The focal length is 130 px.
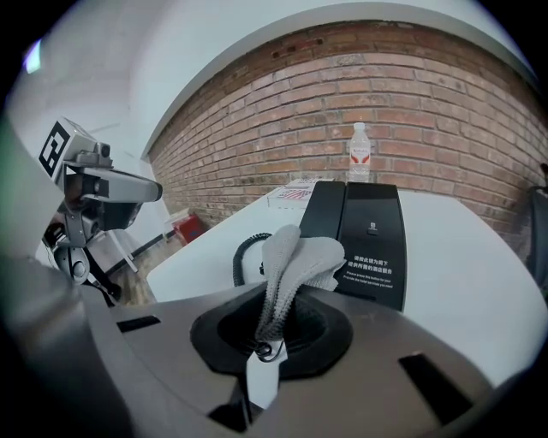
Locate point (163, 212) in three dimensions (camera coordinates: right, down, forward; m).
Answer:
(-1.987, -0.107, 1.879)

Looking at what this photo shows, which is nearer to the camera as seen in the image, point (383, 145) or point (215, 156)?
point (383, 145)

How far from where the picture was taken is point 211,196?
3.199 ft

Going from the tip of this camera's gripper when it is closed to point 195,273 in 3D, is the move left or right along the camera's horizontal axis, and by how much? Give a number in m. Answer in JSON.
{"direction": "left", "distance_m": 0.132}

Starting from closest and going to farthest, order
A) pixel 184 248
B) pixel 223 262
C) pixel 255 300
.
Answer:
1. pixel 255 300
2. pixel 223 262
3. pixel 184 248

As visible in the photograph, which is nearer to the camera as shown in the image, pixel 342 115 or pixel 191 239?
pixel 342 115

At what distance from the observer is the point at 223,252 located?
0.776 feet

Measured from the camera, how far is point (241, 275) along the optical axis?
0.573 ft

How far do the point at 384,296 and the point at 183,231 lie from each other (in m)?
1.327

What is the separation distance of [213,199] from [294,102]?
2.858 ft

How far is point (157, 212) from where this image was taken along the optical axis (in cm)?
180.0

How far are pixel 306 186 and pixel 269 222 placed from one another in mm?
218

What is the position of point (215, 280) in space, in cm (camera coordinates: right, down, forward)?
(-9.3, 9.6, 17.9)

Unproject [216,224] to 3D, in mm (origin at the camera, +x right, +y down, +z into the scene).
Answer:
(-556, 56, 1146)

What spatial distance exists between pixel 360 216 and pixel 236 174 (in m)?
0.743

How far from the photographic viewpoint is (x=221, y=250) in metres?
0.244

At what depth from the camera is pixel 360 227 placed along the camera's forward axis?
0.127m

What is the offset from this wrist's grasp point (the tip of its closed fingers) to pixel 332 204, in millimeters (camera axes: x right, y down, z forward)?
(82, -72, 55)

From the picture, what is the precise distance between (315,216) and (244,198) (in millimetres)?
698

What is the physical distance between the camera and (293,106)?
1.411 feet

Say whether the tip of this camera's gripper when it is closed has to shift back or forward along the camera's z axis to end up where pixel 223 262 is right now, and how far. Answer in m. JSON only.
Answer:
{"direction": "forward", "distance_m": 0.106}

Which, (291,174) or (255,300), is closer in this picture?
(255,300)

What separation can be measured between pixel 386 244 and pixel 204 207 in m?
1.283

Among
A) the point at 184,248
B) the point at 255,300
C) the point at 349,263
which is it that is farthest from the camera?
the point at 184,248

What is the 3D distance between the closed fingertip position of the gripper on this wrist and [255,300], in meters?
0.032

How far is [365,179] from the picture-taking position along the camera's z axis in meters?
0.339

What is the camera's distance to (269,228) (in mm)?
294
